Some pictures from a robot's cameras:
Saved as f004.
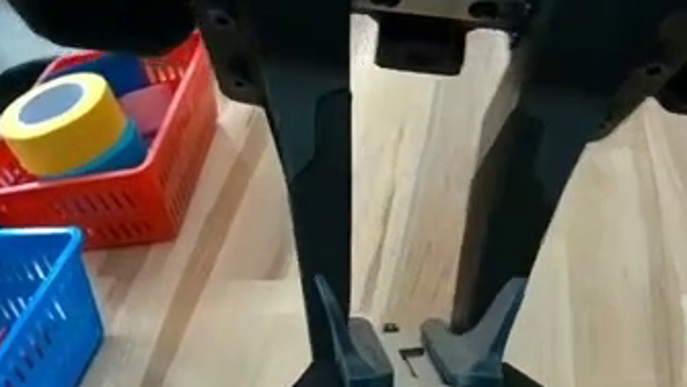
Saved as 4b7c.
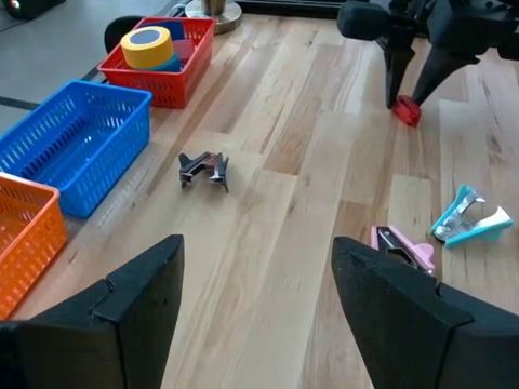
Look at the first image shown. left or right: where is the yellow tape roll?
left
